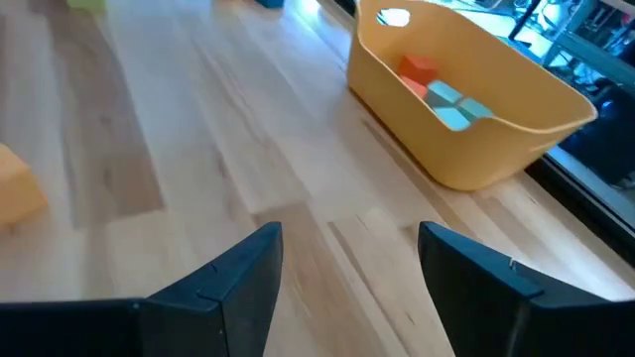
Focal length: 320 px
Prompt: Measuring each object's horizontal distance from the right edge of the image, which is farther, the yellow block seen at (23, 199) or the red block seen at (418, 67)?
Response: the yellow block

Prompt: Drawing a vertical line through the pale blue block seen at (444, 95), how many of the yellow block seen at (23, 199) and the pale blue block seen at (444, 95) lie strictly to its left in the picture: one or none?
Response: one

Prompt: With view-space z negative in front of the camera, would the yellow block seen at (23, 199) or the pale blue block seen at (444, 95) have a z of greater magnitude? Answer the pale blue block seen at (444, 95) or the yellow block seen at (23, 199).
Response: the pale blue block

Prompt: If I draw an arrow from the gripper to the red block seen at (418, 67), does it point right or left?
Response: right

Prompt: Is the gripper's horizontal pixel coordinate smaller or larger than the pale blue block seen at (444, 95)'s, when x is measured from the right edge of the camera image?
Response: larger

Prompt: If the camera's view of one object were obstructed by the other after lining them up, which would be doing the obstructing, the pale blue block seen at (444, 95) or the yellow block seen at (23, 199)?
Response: the yellow block

